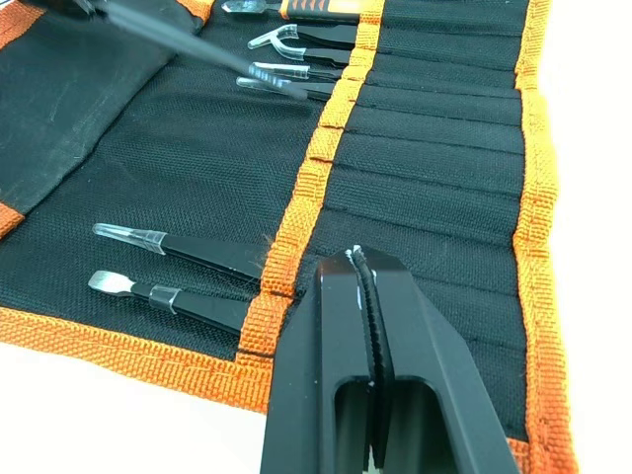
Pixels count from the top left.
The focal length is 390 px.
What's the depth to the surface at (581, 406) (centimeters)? 8.6 cm
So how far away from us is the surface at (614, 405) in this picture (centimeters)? 8.6 cm
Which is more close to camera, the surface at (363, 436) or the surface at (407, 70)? the surface at (363, 436)
